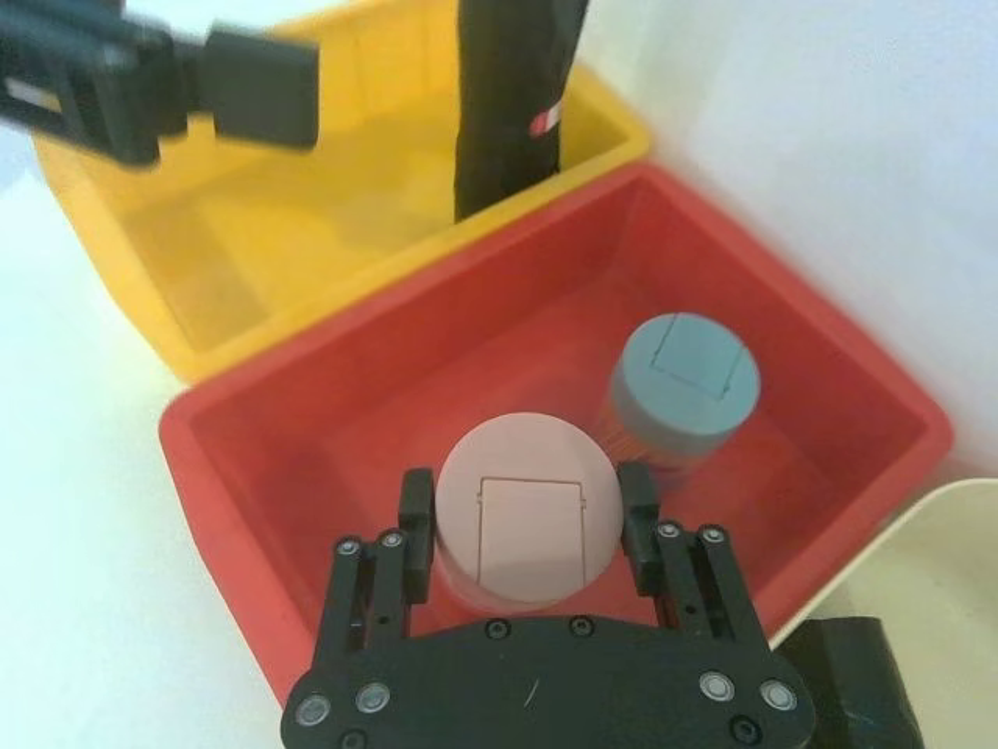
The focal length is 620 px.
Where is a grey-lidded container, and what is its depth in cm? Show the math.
Position in the image: (686, 375)
Opposite edges: (637, 437), (729, 329)
Span in the image = sqrt((729 - 637)^2 + (437 - 329)^2) = 142 px
Physical span ≈ 5.2 cm
Depth = focal length * physical span / span in the image = 620 * 5.2 / 142 = 22.7 cm
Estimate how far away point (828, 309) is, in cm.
25.5
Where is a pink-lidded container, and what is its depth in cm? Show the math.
Position in the image: (524, 525)
Opposite edges: (528, 412), (528, 606)
Span in the image = 606 - 412 = 194 px
Physical span ≈ 5.1 cm
Depth = focal length * physical span / span in the image = 620 * 5.1 / 194 = 16.3 cm
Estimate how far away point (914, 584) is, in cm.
25.8
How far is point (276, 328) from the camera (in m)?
0.228
